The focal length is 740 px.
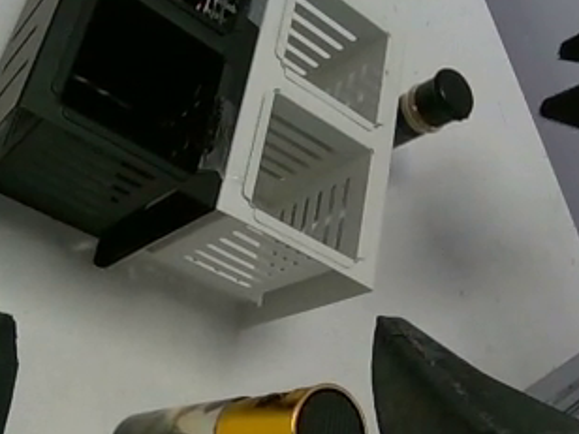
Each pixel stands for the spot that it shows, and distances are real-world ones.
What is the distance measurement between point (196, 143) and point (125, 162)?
0.139 feet

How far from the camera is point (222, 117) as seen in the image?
0.382 metres

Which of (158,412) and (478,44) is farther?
(478,44)

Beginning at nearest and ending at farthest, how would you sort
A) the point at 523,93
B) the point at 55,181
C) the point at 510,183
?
the point at 55,181 < the point at 510,183 < the point at 523,93

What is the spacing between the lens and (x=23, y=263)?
0.424 m

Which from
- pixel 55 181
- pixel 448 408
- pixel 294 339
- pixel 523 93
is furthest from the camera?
pixel 523 93

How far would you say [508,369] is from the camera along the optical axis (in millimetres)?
690

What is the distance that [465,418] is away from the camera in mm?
92

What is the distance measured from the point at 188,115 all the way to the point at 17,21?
0.136 meters

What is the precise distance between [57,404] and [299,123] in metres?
0.216

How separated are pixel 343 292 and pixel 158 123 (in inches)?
5.73

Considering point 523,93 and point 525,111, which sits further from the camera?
point 523,93

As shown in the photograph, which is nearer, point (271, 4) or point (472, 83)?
point (271, 4)

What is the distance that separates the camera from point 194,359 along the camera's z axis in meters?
0.480

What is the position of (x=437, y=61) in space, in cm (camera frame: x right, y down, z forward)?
(14.5, -15.5, 75.8)

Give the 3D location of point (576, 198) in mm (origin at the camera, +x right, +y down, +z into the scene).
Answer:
(327, -21, 883)

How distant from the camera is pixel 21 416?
1.305 ft

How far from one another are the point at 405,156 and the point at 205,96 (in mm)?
324

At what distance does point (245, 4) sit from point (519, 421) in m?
0.361

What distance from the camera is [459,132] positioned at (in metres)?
0.747

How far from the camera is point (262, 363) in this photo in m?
0.515

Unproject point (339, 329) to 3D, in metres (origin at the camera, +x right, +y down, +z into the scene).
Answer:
(0.037, 0.087, 0.569)

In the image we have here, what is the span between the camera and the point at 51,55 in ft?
1.070
